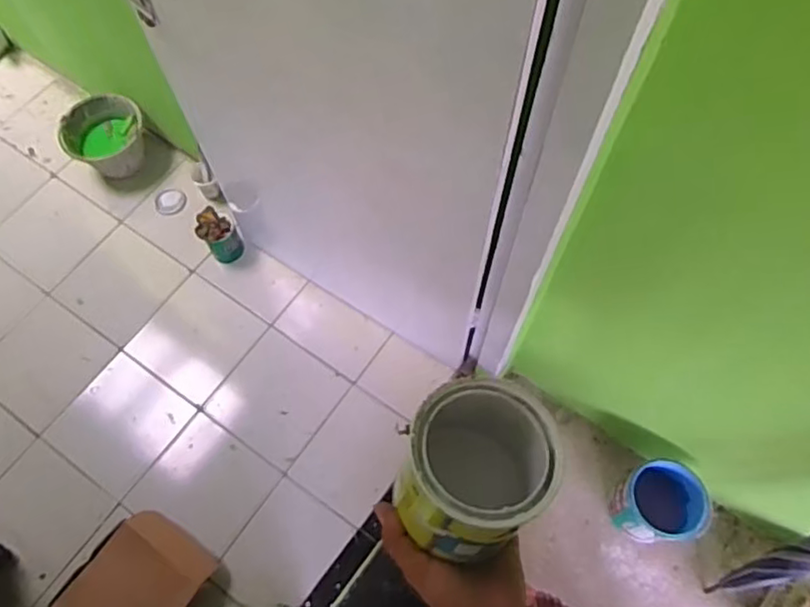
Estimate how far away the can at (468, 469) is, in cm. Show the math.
Endpoints: (476, 375), (475, 561)
Actual span: about 13.7 cm
Span in the image = sqrt((476 - 475)^2 + (561 - 375)^2) = 186 px
Focal length: about 630 px
Distance = focal length * actual span / span in the image = 630 * 13.7 / 186 = 46.4 cm
